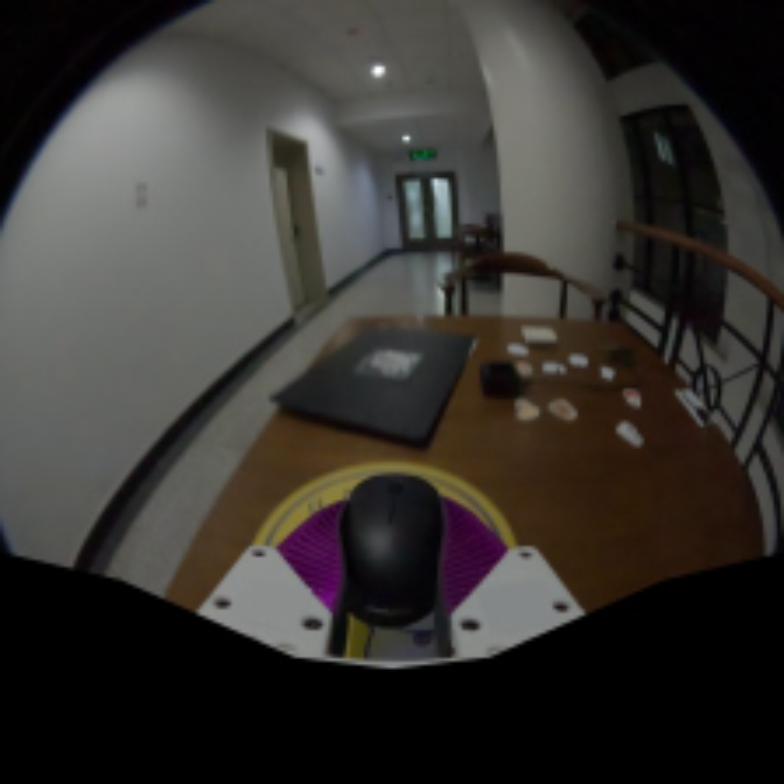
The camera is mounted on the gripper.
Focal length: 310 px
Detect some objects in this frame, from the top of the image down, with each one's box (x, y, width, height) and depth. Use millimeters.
1. double door: [396, 172, 62, 76]; 5893 mm
2. wooden chair: [441, 252, 165, 70]; 1188 mm
3. beige square object: [522, 326, 34, 20]; 528 mm
4. black laptop: [273, 329, 203, 119]; 428 mm
5. small black box: [480, 364, 42, 32]; 388 mm
6. round yellow mouse pad: [256, 462, 258, 84]; 264 mm

